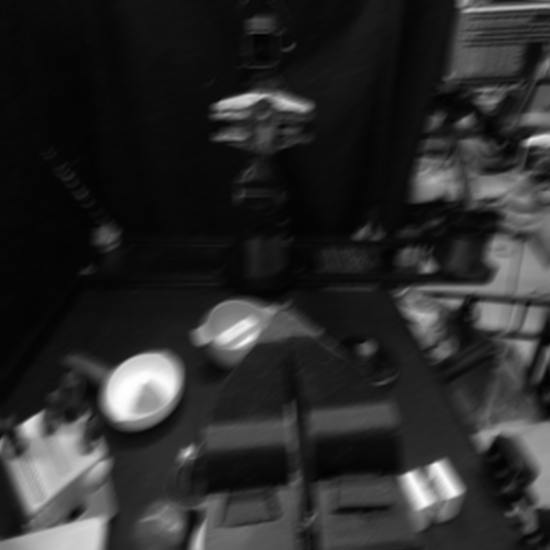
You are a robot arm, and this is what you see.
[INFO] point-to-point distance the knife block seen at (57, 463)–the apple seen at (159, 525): 12 cm
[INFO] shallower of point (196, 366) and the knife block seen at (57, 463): the knife block seen at (57, 463)
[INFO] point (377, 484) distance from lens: 7 cm
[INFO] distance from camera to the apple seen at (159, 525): 36 cm
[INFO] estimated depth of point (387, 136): 85 cm
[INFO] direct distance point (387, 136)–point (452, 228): 25 cm
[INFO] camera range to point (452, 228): 71 cm
